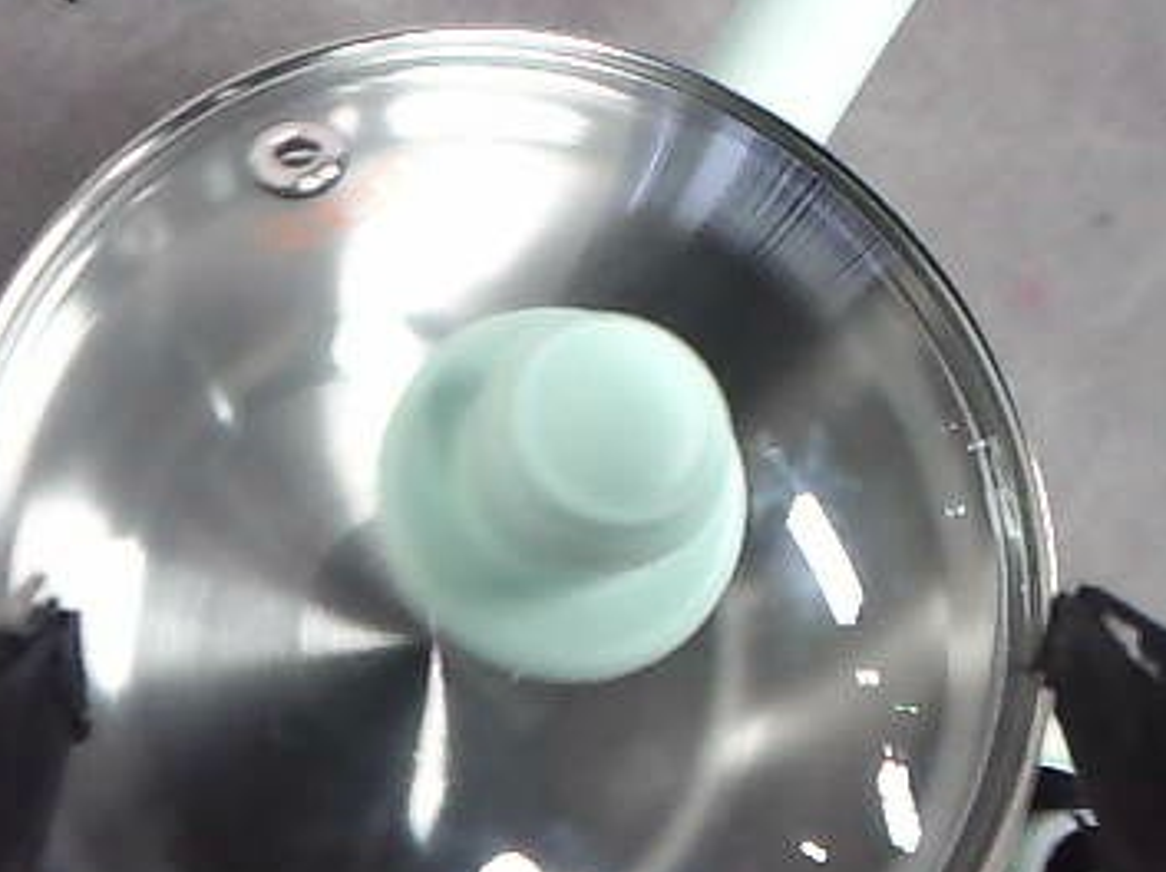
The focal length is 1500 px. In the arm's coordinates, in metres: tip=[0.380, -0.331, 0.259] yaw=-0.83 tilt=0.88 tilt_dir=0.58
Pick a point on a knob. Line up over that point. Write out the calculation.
Knob: pixel (563, 490)
Spot straight below the gripper: (445, 831)
Error right in the image ≈ 0.006 m
Error up in the image ≈ 0.029 m
Image right, in the arm's axes = (cos(yaw), sin(yaw)) = (cos(-0.83), sin(-0.83)) = (0.675, -0.738)
Image up, in the arm's axes = (-sin(yaw), cos(yaw)) = (0.738, 0.675)
Move = error right × image right + error up × image up = 0.006 × (0.675, -0.738) + 0.029 × (0.738, 0.675) = (0.025, 0.015) m
Goal = tip + move = (0.380, -0.331) + (0.025, 0.015) = (0.405, -0.316) m
Distance to move = √(0.025² + 0.015²) = 0.029 m
Already lined up (within 0.02 m)? 0.029 ≥ 0.02, so no
